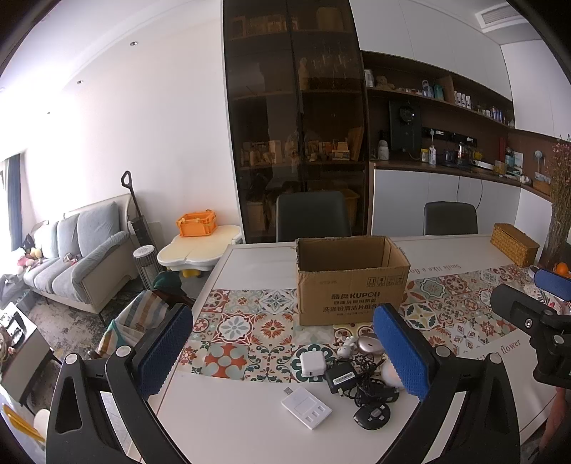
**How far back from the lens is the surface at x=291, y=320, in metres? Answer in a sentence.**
Along the camera's viewing axis, the surface at x=291, y=320 is 0.500 m out.

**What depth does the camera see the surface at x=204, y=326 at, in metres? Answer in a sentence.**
The camera sees the surface at x=204, y=326 at a depth of 0.492 m.

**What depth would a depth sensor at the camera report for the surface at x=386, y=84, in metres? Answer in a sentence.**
As far as I can tell, the surface at x=386, y=84 is 1.154 m from the camera.

